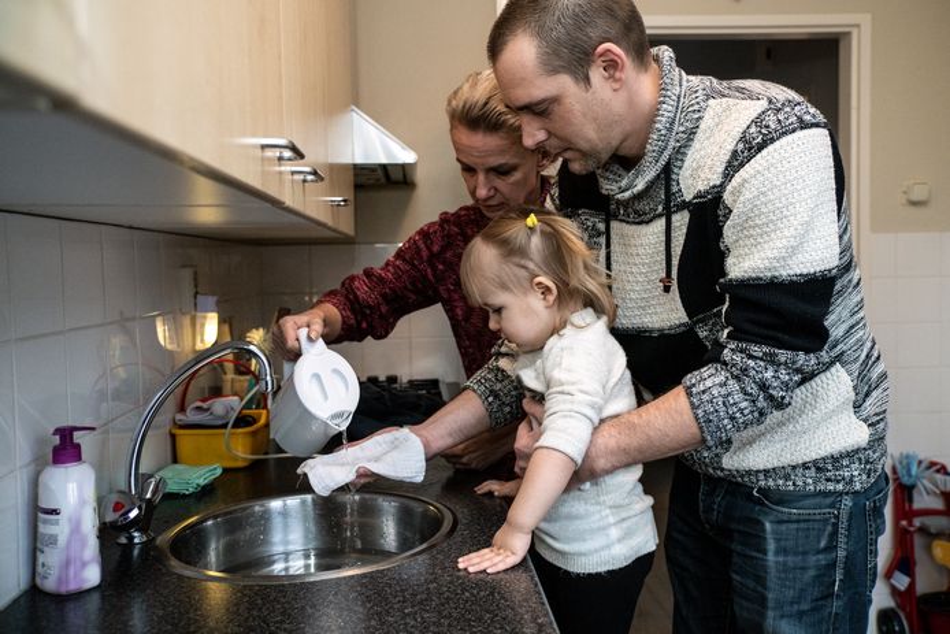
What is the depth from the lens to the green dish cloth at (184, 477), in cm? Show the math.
Edge pixels: (154, 474), (222, 474)
Real size parallel to the image plane ≈ 11.8 cm
Size in the image = 222 − 154 = 68 px
Focal length ≈ 830 px
Distance from the camera = focal length × real size ÷ size in the image = 830 × 11.8 ÷ 68 = 144.0 cm
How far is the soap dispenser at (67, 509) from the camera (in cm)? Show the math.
Edge pixels: (68, 425), (67, 595)
Real size parallel to the image plane ≈ 20.3 cm
Size in the image = √((68 − 67)² + (595 − 425)²) = 170 px
Distance from the camera = focal length × real size ÷ size in the image = 830 × 20.3 ÷ 170 = 99.1 cm
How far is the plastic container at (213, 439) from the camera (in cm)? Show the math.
Edge pixels: (174, 454), (268, 434)
Real size parallel to the image plane ≈ 18.4 cm
Size in the image = √((268 − 174)² + (454 − 434)²) = 96 px
Distance from the camera = focal length × real size ÷ size in the image = 830 × 18.4 ÷ 96 = 159.1 cm
